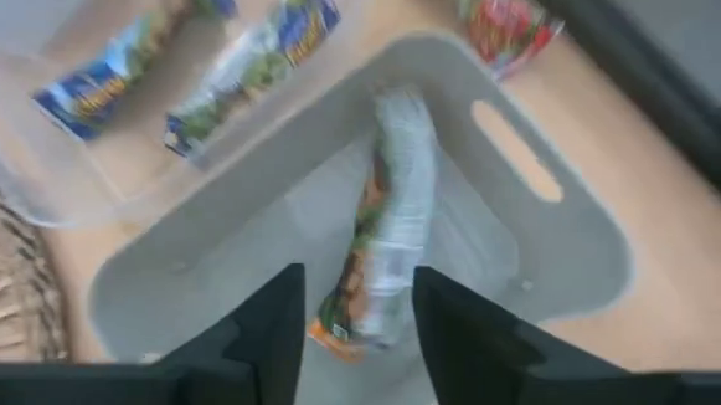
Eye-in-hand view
<question>If the jaws kept going straight ahead, would they pass within 4.8 cm of the orange-green granola bar @ (x=386, y=213)? True or false?</question>
<answer>true</answer>
<question>Given the gripper's current pointing direction, how far ahead of the fingertips is the orange-green granola bar @ (x=386, y=213)? Answer in cm.</question>
<answer>around 10.6 cm</answer>
<question>Say whether the arm needs to shift left or right to align with the red wrapper @ (x=504, y=25).</question>
<answer>right</answer>
<question>Forward gap along the gripper's pointing direction between gripper tips and the red wrapper @ (x=504, y=25)? Answer in cm.</question>
<answer>around 15.1 cm</answer>
